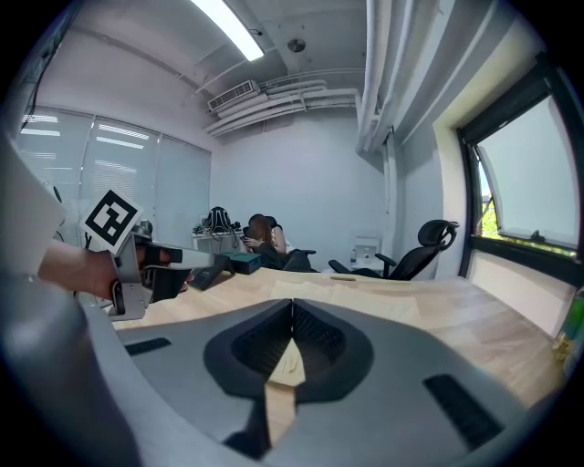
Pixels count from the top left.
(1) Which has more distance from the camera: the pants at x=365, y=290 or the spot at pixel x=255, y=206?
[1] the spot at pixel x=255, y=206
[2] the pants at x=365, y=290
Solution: 1
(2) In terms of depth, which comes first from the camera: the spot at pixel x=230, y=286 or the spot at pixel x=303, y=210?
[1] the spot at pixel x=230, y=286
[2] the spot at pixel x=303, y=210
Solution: 1
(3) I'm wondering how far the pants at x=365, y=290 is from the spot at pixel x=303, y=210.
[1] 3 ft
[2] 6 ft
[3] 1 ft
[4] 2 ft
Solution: 2
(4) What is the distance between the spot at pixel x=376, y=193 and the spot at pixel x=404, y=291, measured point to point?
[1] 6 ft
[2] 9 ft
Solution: 1
